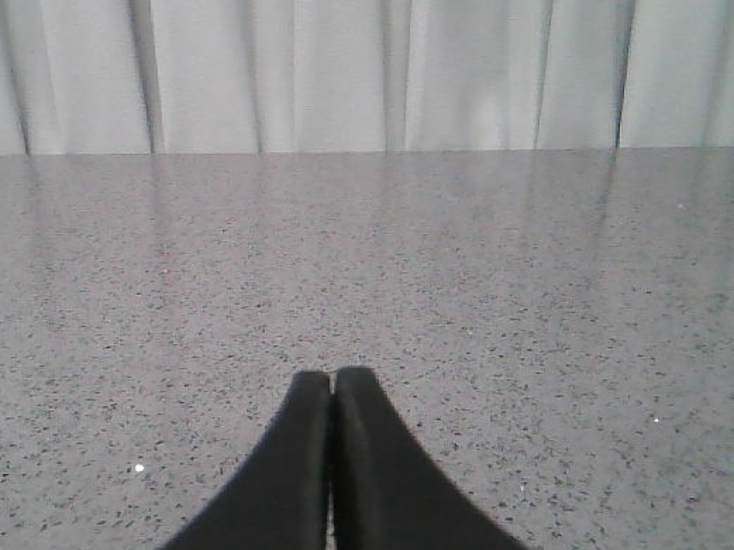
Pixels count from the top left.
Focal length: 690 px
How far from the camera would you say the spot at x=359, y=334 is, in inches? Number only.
15.2

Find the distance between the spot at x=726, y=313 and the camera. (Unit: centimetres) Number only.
41.8

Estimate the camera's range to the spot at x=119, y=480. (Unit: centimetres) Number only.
27.7

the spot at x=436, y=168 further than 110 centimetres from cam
No.

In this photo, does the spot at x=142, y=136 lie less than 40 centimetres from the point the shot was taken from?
No.

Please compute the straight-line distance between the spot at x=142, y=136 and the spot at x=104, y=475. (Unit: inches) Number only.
20.5

